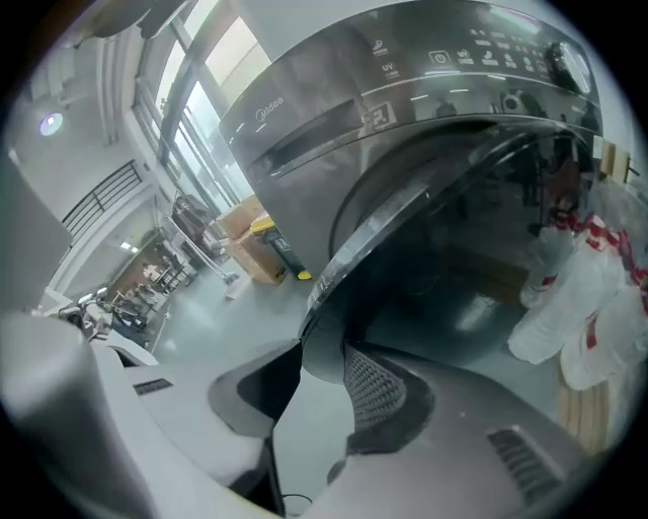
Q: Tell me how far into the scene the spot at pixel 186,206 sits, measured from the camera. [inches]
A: ~82.4 in
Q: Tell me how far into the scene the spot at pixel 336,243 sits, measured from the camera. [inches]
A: ~11.1 in
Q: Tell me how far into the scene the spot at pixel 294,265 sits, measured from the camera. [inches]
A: ~43.8 in
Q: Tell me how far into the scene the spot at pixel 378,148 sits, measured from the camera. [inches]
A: ~6.0 in
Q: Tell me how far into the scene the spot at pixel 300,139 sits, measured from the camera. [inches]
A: ~6.6 in
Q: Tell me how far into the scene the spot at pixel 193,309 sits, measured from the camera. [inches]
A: ~63.8 in
